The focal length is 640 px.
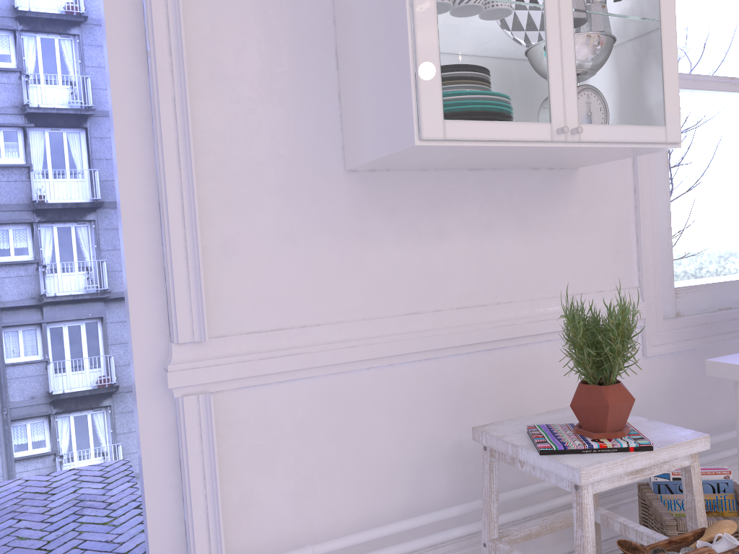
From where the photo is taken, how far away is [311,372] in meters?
1.68

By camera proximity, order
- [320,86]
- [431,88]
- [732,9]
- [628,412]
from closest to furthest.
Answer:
[431,88] < [628,412] < [320,86] < [732,9]

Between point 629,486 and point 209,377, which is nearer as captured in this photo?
point 209,377

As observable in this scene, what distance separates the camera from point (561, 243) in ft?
6.72

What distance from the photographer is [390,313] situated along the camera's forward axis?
1788 mm

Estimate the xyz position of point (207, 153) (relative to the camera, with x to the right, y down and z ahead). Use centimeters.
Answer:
(-40, -30, 157)

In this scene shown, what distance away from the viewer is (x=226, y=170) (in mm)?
1587

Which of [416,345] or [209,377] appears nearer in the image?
[209,377]

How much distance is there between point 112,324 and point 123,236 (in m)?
3.33

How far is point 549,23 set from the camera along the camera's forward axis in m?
1.51

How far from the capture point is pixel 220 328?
159 centimetres

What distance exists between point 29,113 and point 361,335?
3.70m

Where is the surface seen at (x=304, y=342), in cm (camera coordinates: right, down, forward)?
(-17, 17, 167)

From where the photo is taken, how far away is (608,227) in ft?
6.99

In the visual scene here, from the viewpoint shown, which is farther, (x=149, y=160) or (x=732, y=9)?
(x=732, y=9)

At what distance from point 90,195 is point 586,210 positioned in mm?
3635

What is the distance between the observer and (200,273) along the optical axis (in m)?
1.52

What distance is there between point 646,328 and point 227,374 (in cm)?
143

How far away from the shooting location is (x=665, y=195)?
2.29 m

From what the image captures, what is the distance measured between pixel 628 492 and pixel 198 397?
150cm

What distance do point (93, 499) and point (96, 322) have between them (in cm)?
198

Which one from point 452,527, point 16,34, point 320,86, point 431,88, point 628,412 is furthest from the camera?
point 16,34

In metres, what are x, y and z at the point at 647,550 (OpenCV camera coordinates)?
(0.60, 0.59, 1.38)
